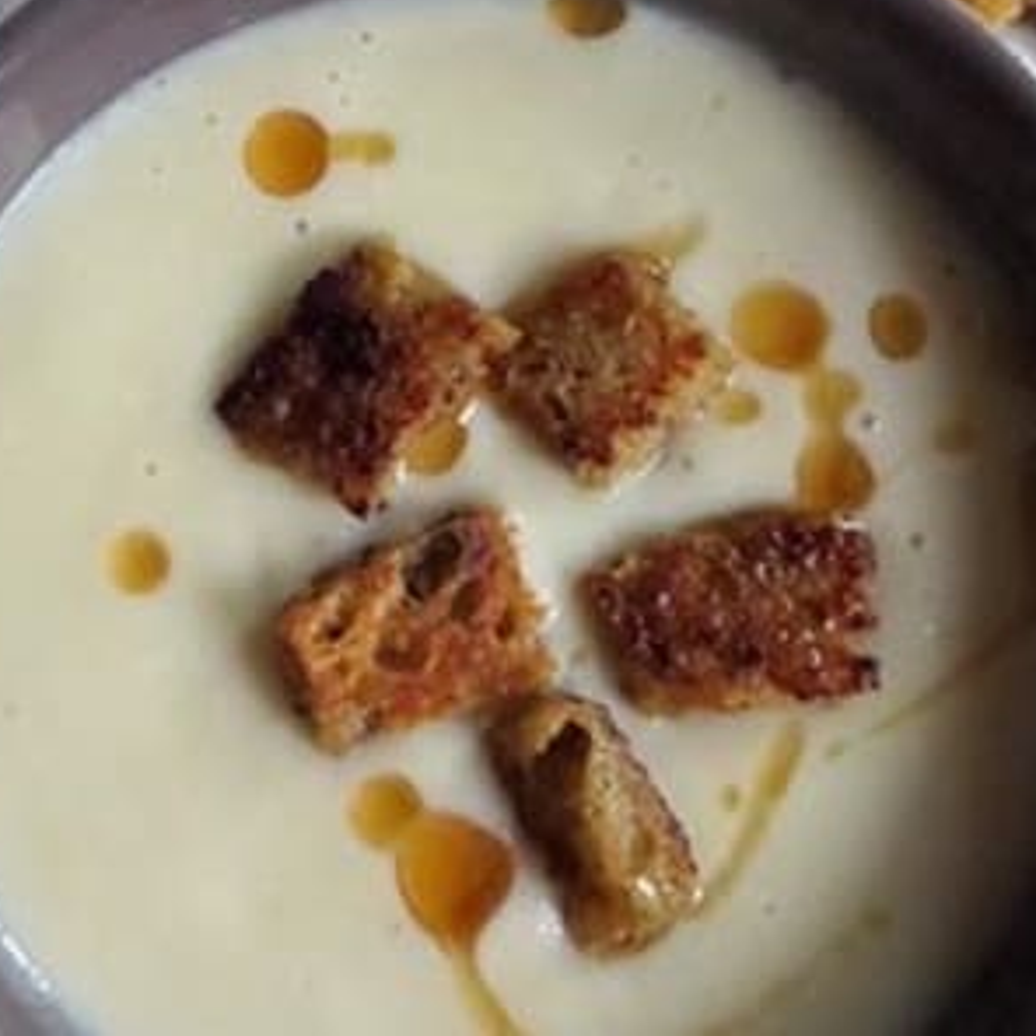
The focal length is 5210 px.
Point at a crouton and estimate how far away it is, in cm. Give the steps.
Pixel: (740, 614)
Edge pixels: (600, 628), (869, 600)
Span in pixels = √((869 - 600)² + (628 - 600)²) = 270 px
Physical span ≈ 2.6 cm
Depth = focal length · physical span / span in pixels = 5210 · 2.6 / 270 = 50.2 cm
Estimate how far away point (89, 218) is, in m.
0.513
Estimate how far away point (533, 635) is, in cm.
49.9
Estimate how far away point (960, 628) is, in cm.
50.9
